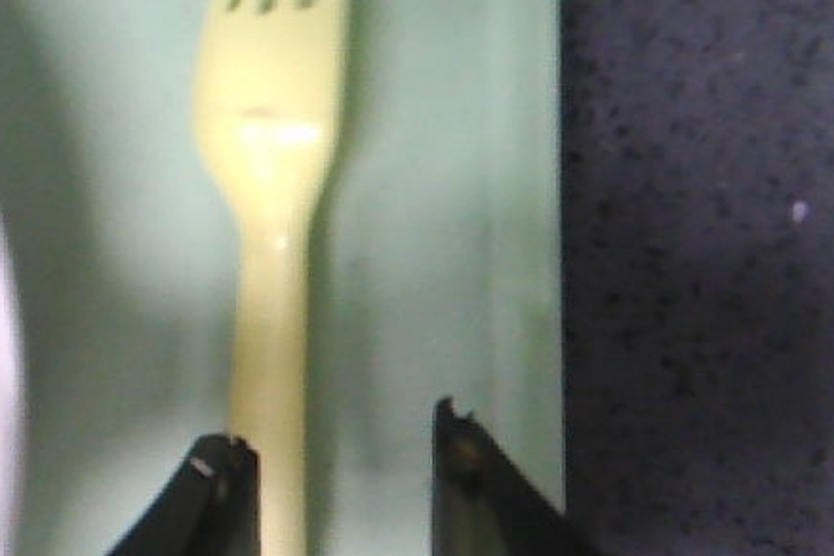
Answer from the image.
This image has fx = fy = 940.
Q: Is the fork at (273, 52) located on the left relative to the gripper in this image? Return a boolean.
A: True
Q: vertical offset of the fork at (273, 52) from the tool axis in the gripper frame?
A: Up by 4.7 cm
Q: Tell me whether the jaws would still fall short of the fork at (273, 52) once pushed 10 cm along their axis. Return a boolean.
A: False
